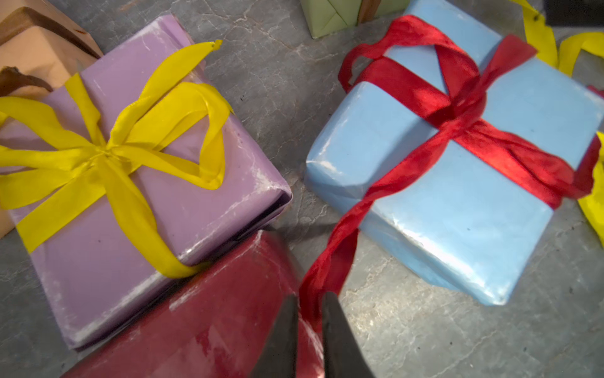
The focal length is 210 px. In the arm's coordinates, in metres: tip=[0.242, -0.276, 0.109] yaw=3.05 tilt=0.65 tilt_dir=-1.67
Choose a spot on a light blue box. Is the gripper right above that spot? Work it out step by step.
Light blue box: pixel (462, 226)
Where the gripper would land: (304, 305)
Offset right in the picture ≈ 0.085 m
Offset up in the picture ≈ 0.033 m
Picture right, in the arm's axes = (cos(yaw), sin(yaw)) = (cos(3.05), sin(3.05)) = (-0.996, 0.091)
Picture up, in the arm's axes = (-sin(yaw), cos(yaw)) = (-0.091, -0.996)
Move = offset right × picture right + offset up × picture up = 0.085 × (-0.996, 0.091) + 0.033 × (-0.091, -0.996) = (-0.088, -0.025) m
New position = tip + move = (0.242, -0.276) + (-0.088, -0.025) = (0.154, -0.301) m
Length of the move = √((-0.088)² + (-0.025)²) = 0.091 m
Lined up (within 0.02 m)? 0.091 ≥ 0.02, so no
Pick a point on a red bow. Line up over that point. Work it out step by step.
Red bow: pixel (451, 112)
Where the gripper would land: (304, 305)
Offset right in the picture ≈ 0.086 m
Offset up in the picture ≈ 0.093 m
Picture right, in the arm's axes = (cos(yaw), sin(yaw)) = (cos(3.05), sin(3.05)) = (-0.996, 0.091)
Picture up, in the arm's axes = (-sin(yaw), cos(yaw)) = (-0.091, -0.996)
Move = offset right × picture right + offset up × picture up = 0.086 × (-0.996, 0.091) + 0.093 × (-0.091, -0.996) = (-0.094, -0.085) m
New position = tip + move = (0.242, -0.276) + (-0.094, -0.085) = (0.148, -0.361) m
Length of the move = √((-0.094)² + (-0.085)²) = 0.127 m
Already lined up (within 0.02 m)? 0.127 ≥ 0.02, so no
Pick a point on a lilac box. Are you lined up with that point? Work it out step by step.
Lilac box: pixel (99, 280)
Where the gripper would land: (304, 305)
Offset right in the picture ≈ -0.110 m
Offset up in the picture ≈ 0.007 m
Picture right, in the arm's axes = (cos(yaw), sin(yaw)) = (cos(3.05), sin(3.05)) = (-0.996, 0.091)
Picture up, in the arm's axes = (-sin(yaw), cos(yaw)) = (-0.091, -0.996)
Move = offset right × picture right + offset up × picture up = -0.110 × (-0.996, 0.091) + 0.007 × (-0.091, -0.996) = (0.109, -0.017) m
New position = tip + move = (0.242, -0.276) + (0.109, -0.017) = (0.351, -0.293) m
Length of the move = √(0.109² + (-0.017)²) = 0.110 m
Lined up (within 0.02 m)? 0.110 ≥ 0.02, so no
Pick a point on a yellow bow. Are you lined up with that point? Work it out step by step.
Yellow bow: pixel (86, 169)
Where the gripper would land: (304, 305)
Offset right in the picture ≈ -0.120 m
Offset up in the picture ≈ 0.062 m
Picture right, in the arm's axes = (cos(yaw), sin(yaw)) = (cos(3.05), sin(3.05)) = (-0.996, 0.091)
Picture up, in the arm's axes = (-sin(yaw), cos(yaw)) = (-0.091, -0.996)
Move = offset right × picture right + offset up × picture up = -0.120 × (-0.996, 0.091) + 0.062 × (-0.091, -0.996) = (0.114, -0.073) m
New position = tip + move = (0.242, -0.276) + (0.114, -0.073) = (0.356, -0.349) m
Length of the move = √(0.114² + (-0.073)²) = 0.135 m
Lined up (within 0.02 m)? 0.135 ≥ 0.02, so no
